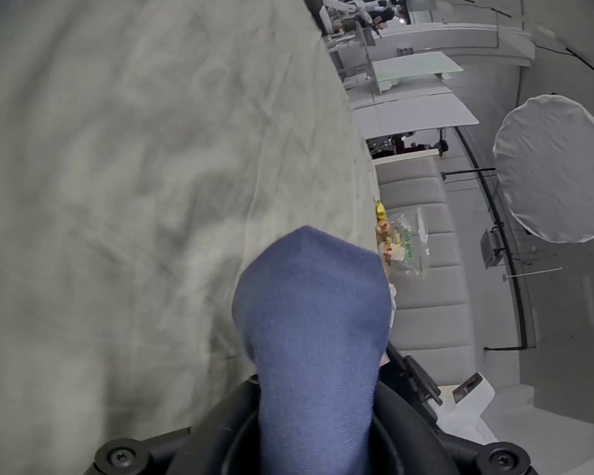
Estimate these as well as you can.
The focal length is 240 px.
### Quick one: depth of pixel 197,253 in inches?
4.8 inches

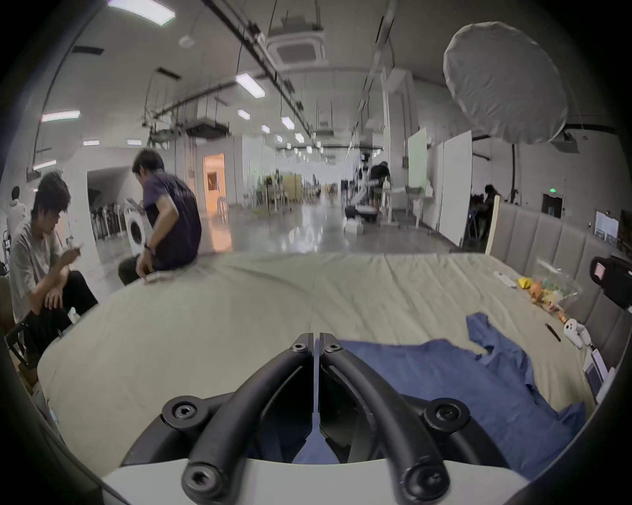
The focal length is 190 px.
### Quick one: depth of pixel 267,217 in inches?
188.4 inches

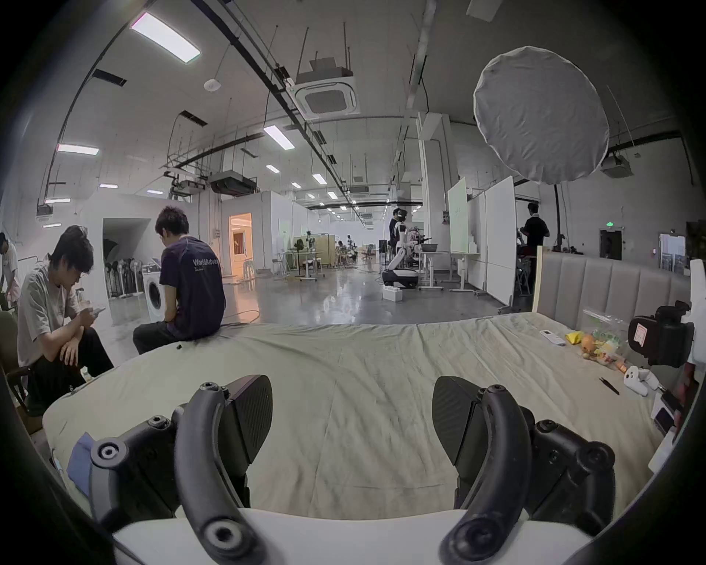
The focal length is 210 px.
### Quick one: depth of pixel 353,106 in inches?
106.2 inches

